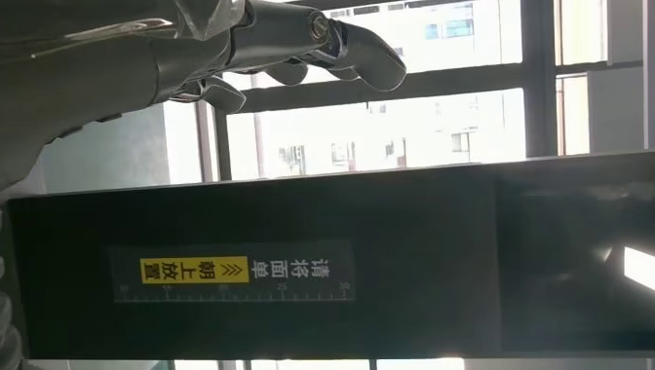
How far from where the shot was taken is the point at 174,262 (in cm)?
33.9

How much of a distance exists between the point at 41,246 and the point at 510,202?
0.386 meters

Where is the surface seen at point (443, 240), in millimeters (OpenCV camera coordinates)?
(84, 41, 317)

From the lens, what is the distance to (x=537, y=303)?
0.316m

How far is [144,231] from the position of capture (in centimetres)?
33.9

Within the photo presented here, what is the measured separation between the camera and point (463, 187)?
0.312m

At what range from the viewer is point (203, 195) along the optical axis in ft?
1.090

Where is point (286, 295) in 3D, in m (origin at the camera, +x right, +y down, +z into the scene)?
(-0.033, 0.088, 0.333)

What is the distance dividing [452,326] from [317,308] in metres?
0.103

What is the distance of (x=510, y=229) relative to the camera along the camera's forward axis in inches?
12.29

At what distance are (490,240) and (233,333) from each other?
0.213 metres

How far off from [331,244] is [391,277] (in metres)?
0.051

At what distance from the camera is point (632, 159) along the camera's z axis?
0.303 metres

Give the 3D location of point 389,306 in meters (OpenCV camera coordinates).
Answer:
(0.047, 0.093, 0.325)

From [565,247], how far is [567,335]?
0.065 metres

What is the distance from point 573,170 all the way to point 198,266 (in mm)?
290

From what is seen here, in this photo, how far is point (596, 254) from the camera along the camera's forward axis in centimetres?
31.0

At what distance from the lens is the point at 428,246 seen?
12.53 inches
